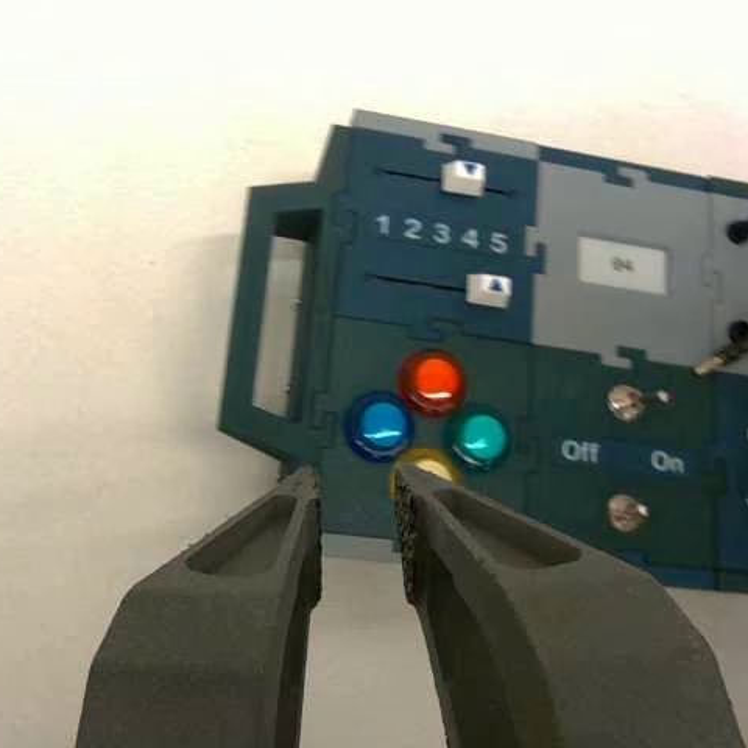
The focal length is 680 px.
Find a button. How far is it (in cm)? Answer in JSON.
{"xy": [432, 381], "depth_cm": 31.1}
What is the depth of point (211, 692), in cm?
6.9
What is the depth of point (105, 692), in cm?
6.9
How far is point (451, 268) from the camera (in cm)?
33.2
